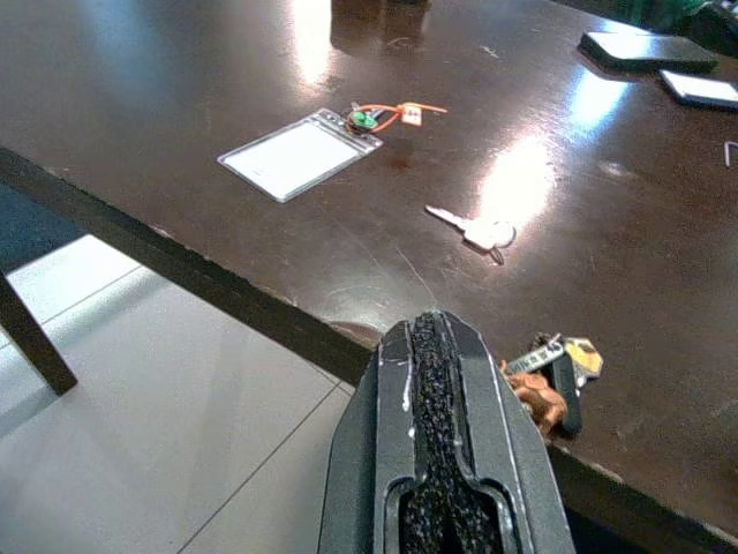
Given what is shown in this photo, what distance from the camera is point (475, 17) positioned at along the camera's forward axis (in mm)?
593

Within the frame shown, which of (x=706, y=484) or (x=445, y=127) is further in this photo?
(x=445, y=127)

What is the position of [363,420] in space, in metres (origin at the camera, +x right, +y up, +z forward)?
(-0.002, -0.023, 0.076)

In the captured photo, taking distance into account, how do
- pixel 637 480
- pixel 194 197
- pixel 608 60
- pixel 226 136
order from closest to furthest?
1. pixel 637 480
2. pixel 194 197
3. pixel 226 136
4. pixel 608 60

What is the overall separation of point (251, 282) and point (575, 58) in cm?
50.4

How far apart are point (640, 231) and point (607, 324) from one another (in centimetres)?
10.7

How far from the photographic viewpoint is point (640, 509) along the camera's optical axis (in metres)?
0.207

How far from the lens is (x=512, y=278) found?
0.282 meters

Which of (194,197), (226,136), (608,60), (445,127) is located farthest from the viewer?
(608,60)

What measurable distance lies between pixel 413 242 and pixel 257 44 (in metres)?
0.289

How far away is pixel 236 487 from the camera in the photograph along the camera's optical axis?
83.1 centimetres

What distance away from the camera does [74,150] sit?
0.298m

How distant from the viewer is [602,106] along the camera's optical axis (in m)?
0.469

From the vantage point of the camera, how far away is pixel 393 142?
364 mm

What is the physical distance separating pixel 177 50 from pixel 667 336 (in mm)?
442

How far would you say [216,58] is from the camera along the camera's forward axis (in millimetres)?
414

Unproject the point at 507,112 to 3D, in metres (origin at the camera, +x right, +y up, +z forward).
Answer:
(0.122, 0.153, 0.428)

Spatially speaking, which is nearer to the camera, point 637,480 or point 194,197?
point 637,480

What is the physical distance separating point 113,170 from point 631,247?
34.4 centimetres

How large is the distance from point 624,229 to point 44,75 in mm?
446

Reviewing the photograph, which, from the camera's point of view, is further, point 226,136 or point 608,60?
point 608,60

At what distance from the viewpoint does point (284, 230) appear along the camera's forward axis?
0.279 m

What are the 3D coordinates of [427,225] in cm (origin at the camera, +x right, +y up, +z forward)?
(3.4, 3.5, 30.3)
